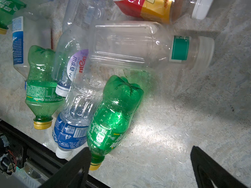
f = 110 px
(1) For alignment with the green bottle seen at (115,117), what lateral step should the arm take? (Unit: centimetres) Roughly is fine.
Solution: left by 3 cm
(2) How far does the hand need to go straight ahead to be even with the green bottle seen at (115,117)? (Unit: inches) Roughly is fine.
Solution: about 2 in
